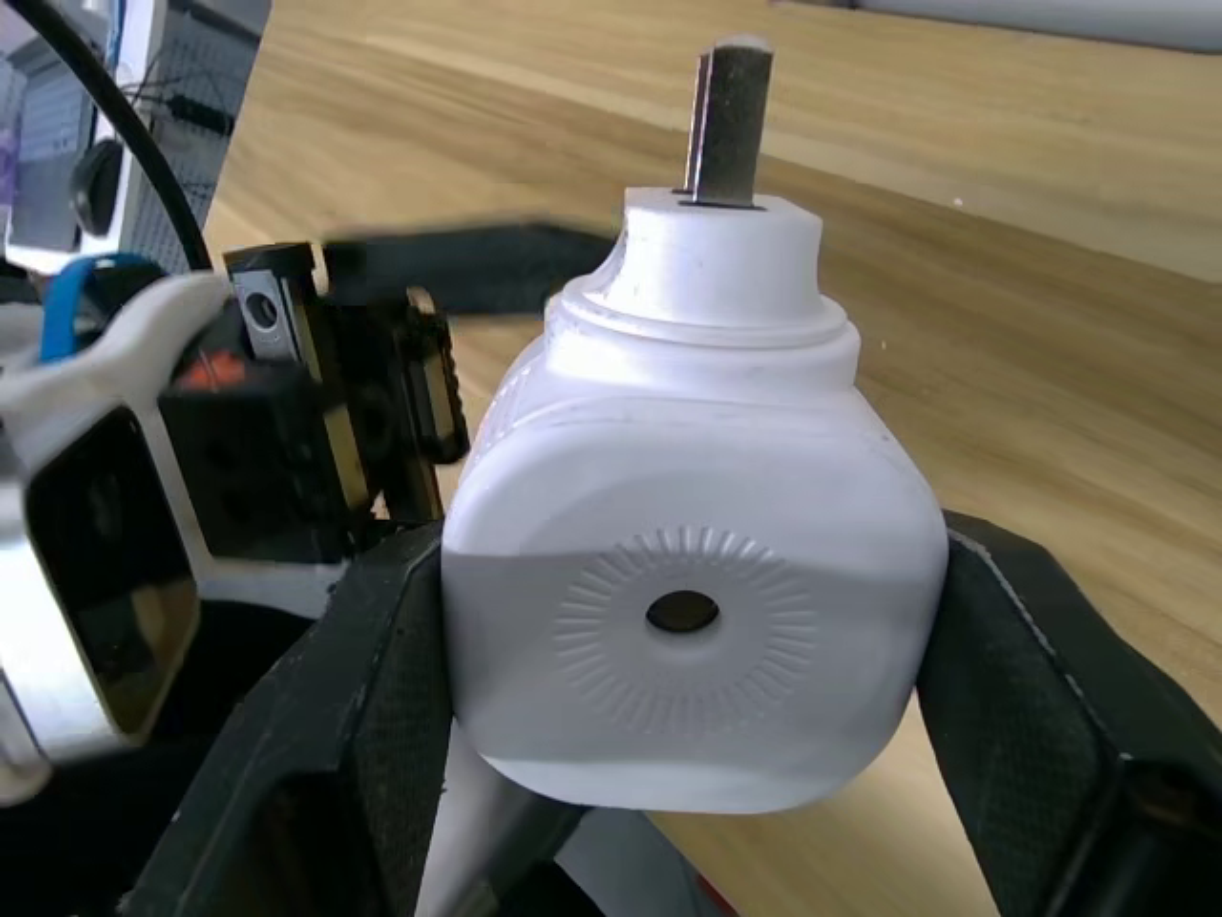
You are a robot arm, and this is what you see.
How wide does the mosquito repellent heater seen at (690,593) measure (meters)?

0.052 meters

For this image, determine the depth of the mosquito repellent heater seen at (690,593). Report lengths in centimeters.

8.4 centimeters

